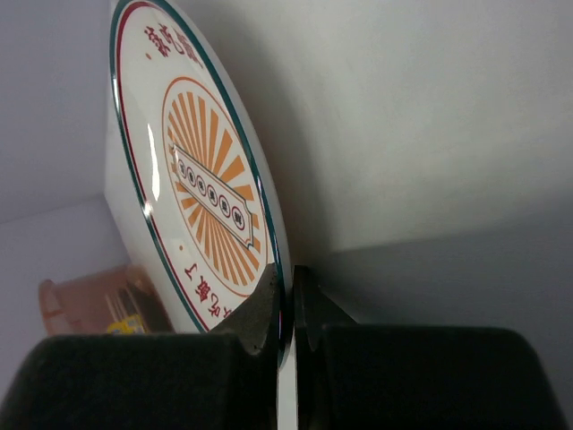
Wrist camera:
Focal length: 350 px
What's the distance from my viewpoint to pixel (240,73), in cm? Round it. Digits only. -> 14
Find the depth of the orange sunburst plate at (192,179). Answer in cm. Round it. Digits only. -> 21
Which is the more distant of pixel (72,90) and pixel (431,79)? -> pixel (72,90)
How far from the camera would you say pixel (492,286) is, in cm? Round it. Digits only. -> 8
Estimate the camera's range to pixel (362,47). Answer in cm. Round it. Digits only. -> 9
